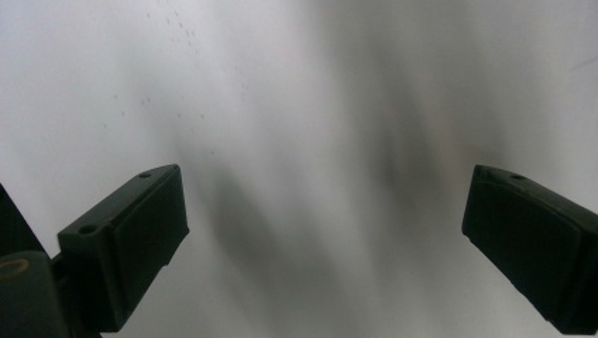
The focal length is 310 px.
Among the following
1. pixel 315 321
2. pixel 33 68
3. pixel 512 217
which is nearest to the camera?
pixel 512 217

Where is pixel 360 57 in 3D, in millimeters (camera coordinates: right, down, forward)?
(22, -40, 109)

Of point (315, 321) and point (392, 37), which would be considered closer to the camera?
point (392, 37)

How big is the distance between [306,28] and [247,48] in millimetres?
22

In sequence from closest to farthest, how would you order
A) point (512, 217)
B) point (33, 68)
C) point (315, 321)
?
point (512, 217)
point (33, 68)
point (315, 321)

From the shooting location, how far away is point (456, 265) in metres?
0.128

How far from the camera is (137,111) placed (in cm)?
10.8

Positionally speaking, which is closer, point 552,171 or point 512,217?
point 512,217

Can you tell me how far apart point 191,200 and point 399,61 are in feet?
0.304

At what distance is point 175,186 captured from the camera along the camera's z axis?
0.288 feet

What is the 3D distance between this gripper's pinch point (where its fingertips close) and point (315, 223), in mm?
17

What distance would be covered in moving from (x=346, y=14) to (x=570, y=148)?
10.4 cm

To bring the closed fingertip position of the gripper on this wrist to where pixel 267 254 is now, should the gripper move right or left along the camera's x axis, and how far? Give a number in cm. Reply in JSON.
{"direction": "left", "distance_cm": 2.1}

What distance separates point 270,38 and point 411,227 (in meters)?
0.090

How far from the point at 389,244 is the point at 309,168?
0.046 m

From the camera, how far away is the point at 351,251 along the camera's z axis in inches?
4.89

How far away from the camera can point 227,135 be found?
11.2 centimetres

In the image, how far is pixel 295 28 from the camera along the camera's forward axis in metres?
0.106

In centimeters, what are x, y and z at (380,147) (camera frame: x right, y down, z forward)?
(3.1, -0.8, 11.6)

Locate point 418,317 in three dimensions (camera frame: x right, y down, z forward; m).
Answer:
(0.052, 0.065, 0.132)

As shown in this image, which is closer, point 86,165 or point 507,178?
point 507,178

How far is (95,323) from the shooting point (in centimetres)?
6.1

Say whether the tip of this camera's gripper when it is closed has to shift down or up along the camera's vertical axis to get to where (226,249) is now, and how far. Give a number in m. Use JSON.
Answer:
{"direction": "down", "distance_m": 0.025}

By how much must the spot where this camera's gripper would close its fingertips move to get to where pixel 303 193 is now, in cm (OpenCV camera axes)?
(-0.7, 0.3, 0.6)

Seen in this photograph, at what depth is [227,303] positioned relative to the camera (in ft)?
0.411

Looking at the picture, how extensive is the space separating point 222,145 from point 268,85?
2.8 cm

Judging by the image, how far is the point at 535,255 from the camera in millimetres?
71
